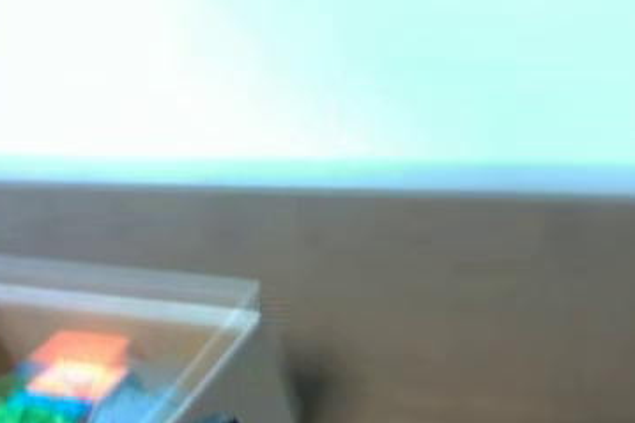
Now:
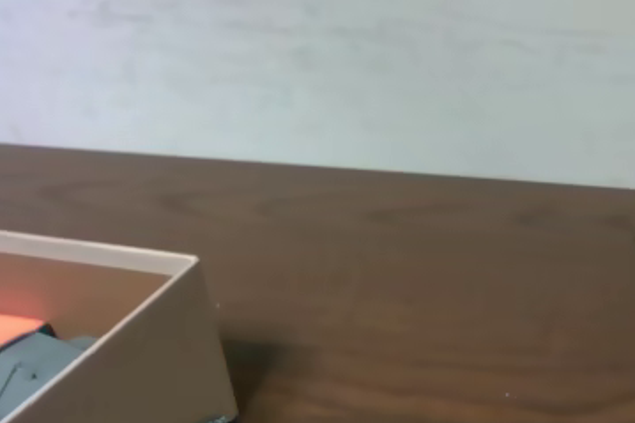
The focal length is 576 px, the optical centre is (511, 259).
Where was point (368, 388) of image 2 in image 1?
[416, 415]
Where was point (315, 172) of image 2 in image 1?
[356, 194]
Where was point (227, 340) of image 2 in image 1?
[288, 376]
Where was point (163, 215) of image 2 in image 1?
[220, 246]
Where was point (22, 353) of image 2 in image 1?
[117, 407]
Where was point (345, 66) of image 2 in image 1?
[379, 93]
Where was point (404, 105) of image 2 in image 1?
[437, 126]
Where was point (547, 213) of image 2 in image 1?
[579, 226]
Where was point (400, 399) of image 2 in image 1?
out of view
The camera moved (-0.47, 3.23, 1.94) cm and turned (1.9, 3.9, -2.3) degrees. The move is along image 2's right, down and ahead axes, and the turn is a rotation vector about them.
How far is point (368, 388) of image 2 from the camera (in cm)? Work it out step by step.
Match in image 1: (416, 415)
Lens distortion: small
Corrected for the turn = (416, 415) rotated by (-1.9, -3.9, 2.3) degrees = (367, 433)
Shift in y = 433 - 388 = 45 px
Pixels from centre = 433 - 259 = 174 px
Depth = (focal length * move down - pixels from centre * move ahead) / shift = (576 * 3.23 - 174 * 1.94) / 45 = (1860.48 - 337.56) / 45 = 1522.92 / 45 = 33.8 cm
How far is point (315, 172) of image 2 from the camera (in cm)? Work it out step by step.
Match in image 1: (356, 194)
Lens distortion: small
Corrected for the turn = (356, 194) rotated by (-1.9, -3.9, 2.3) degrees = (316, 205)
Shift in y = 205 - 172 = 33 px
Pixels from centre = 205 - 259 = -54 px
Depth = (focal length * move down - pixels from centre * move ahead) / shift = (576 * 3.23 - (-54) * 1.94) / 33 = (1860.48 - (-104.76)) / 33 = 1965.24 / 33 = 59.6 cm
